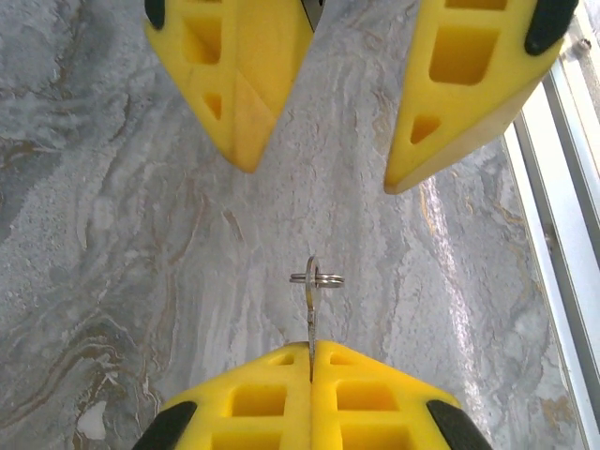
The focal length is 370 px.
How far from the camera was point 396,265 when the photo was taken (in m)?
0.242

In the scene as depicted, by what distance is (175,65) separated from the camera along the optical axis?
8.7 cm

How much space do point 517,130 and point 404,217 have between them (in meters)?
0.108

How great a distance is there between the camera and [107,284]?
0.799 feet

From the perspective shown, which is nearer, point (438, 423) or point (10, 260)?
point (438, 423)

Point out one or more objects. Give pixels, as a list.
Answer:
- key [310, 319]

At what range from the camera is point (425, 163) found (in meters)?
0.076

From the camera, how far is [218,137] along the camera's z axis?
8.7 centimetres

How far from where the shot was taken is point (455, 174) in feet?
0.839

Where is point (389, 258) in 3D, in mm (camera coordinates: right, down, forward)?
(56, 22, 243)

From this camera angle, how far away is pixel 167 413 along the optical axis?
0.198 ft

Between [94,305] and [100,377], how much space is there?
1.80 inches

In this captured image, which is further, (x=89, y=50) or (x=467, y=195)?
(x=89, y=50)

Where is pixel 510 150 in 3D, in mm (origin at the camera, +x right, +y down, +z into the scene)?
(147, -54, 260)

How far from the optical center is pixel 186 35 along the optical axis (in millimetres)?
86

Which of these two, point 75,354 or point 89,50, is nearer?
point 75,354

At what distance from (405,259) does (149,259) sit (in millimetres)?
171

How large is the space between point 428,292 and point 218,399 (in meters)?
0.198
